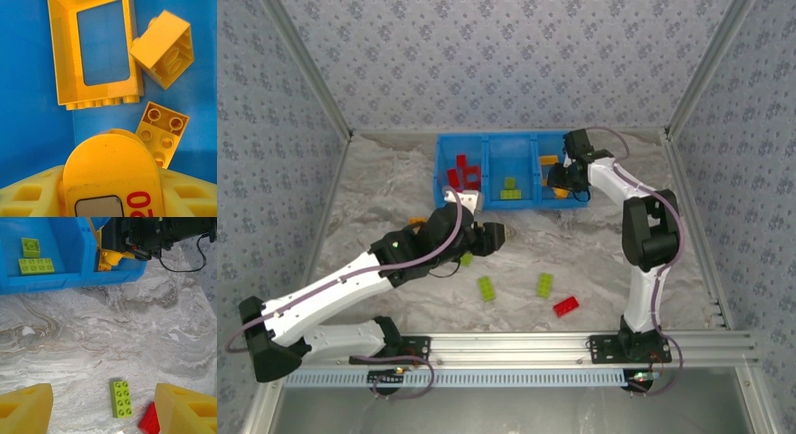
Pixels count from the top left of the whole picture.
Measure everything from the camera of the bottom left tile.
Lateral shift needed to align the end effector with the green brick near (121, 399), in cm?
right by 3.5
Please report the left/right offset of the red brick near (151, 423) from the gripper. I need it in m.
right by 0.093
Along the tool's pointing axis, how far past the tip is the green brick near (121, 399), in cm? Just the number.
17.2
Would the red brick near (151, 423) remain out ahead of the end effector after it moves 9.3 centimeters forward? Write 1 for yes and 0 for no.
1
